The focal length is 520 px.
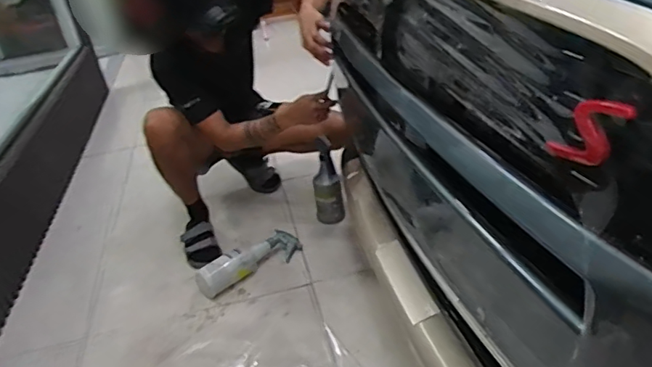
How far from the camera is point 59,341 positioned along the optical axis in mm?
1471

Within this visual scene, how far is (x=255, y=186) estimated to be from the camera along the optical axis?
1.895 metres

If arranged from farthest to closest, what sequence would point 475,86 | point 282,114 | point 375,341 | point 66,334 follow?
point 66,334 > point 282,114 > point 375,341 > point 475,86

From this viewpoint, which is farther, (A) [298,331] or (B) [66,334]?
(B) [66,334]

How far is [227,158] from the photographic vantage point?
5.823 ft

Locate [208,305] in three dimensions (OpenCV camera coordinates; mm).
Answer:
(-318, 330, 1400)

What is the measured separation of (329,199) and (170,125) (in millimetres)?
519

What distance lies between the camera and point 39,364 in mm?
1279

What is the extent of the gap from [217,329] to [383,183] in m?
0.561

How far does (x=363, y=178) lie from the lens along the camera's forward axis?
1.272 meters

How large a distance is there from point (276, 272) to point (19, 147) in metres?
1.060

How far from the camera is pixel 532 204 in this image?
66.3 centimetres

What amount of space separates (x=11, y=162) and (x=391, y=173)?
1.286 m

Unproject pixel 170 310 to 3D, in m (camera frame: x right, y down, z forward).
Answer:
(-0.459, 0.375, 1.537)

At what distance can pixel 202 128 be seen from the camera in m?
1.407

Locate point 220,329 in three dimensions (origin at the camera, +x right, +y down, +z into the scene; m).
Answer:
(-0.269, 0.372, 1.321)

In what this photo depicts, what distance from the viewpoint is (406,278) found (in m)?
1.002

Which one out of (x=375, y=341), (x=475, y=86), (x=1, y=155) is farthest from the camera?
(x=1, y=155)

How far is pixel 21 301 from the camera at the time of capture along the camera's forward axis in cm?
155.3

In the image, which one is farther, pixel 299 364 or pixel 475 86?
pixel 299 364

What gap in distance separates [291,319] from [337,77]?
609mm

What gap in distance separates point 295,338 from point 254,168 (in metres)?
0.750

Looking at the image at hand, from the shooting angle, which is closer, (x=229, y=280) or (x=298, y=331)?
(x=298, y=331)
